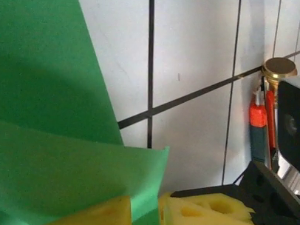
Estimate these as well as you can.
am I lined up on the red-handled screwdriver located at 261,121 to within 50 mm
no

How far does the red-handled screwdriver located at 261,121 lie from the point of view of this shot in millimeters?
around 256 mm

